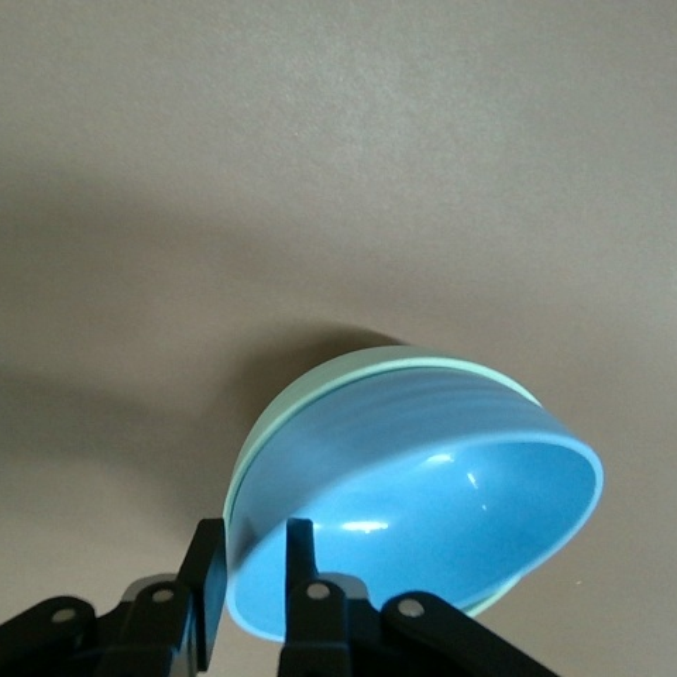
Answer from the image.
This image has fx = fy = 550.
| claw tip to the blue bowl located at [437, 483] distance | 11.2 cm |
